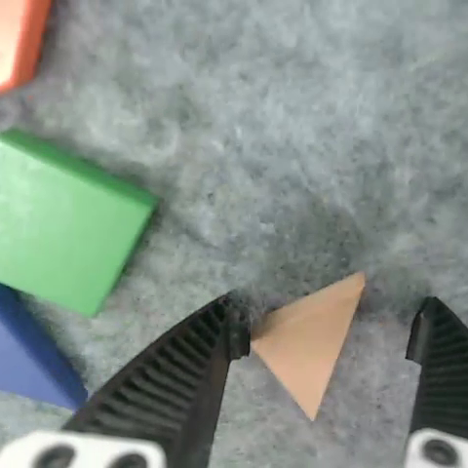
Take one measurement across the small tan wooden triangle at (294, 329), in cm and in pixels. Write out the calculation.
Actual size ≈ 2.3 cm
Opposite edges: (264, 318), (341, 348)
Size in the image = √((341 - 264)² + (348 - 318)²) = 83 px
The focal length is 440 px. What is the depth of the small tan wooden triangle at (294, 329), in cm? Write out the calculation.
Depth = focal length · actual size / size in the image = 440 · 2.3 / 83 = 12.2 cm
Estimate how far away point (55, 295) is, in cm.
11.2
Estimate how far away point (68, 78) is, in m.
0.10
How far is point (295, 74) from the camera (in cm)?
9.9
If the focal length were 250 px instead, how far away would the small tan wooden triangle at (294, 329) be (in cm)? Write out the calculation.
Depth = focal length · actual size / size in the image = 250 · 2.3 / 83 = 6.9 cm
